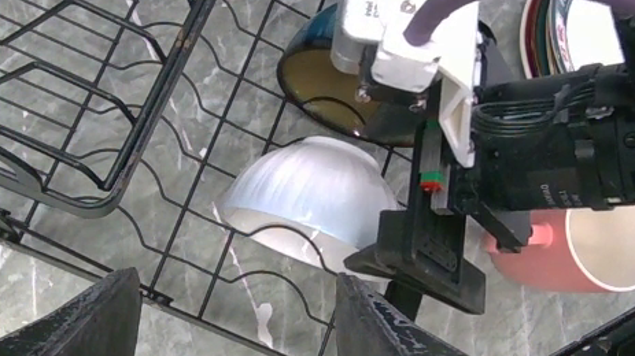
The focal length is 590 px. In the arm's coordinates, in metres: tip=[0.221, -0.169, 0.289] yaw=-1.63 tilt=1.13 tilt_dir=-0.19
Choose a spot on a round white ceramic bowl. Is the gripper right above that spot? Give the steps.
Round white ceramic bowl: at (312, 188)
Going straight down, the gripper lands at: (143, 324)
Gap right in the image: about 0.079 m
Gap up in the image: about 0.073 m
Image right, in the arm's axes = (cos(yaw), sin(yaw)) = (cos(-1.63), sin(-1.63)) = (-0.059, -0.998)
Image up, in the arm's axes = (-sin(yaw), cos(yaw)) = (0.998, -0.059)
Move = gap right * image right + gap up * image up = 0.079 * (-0.059, -0.998) + 0.073 * (0.998, -0.059) = (0.068, -0.083) m
Goal = tip + move = (0.221, -0.169) + (0.068, -0.083) = (0.289, -0.252) m
Distance to move = sqrt(0.068^2 + (-0.083)^2) = 0.107 m
Lined up (within 0.02 m)? 0.107 >= 0.02, so no
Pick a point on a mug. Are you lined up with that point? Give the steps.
Mug: at (594, 249)
Going straight down, the gripper lands at: (143, 324)
Gap right in the image: about 0.326 m
Gap up in the image: about 0.060 m
Image right, in the arm's axes = (cos(yaw), sin(yaw)) = (cos(-1.63), sin(-1.63)) = (-0.059, -0.998)
Image up, in the arm's axes = (-sin(yaw), cos(yaw)) = (0.998, -0.059)
Move = gap right * image right + gap up * image up = 0.326 * (-0.059, -0.998) + 0.060 * (0.998, -0.059) = (0.041, -0.329) m
Goal = tip + move = (0.221, -0.169) + (0.041, -0.329) = (0.262, -0.498) m
Distance to move = sqrt(0.041^2 + (-0.329)^2) = 0.332 m
Lined up (within 0.02 m)? 0.332 >= 0.02, so no
